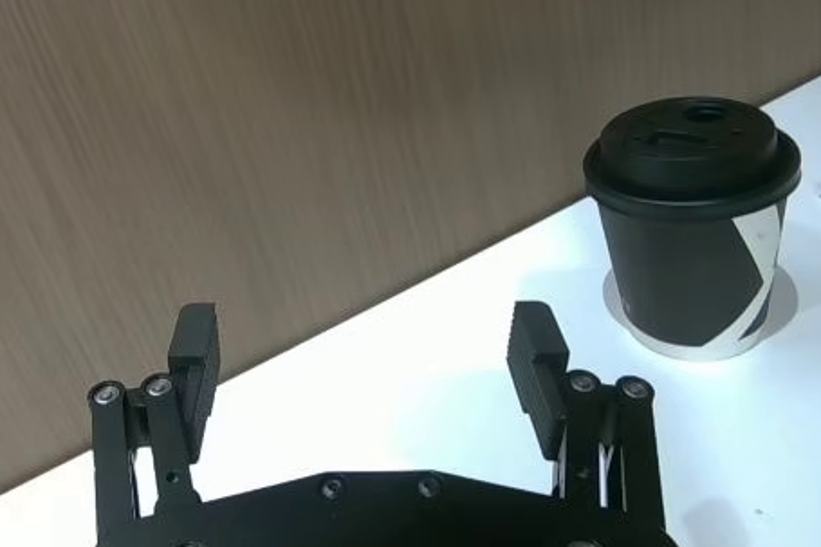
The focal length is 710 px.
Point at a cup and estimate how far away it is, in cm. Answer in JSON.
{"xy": [693, 233], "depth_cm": 29.5}
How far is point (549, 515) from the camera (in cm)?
11.9
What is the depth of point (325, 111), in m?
0.397
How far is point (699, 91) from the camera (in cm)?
52.2
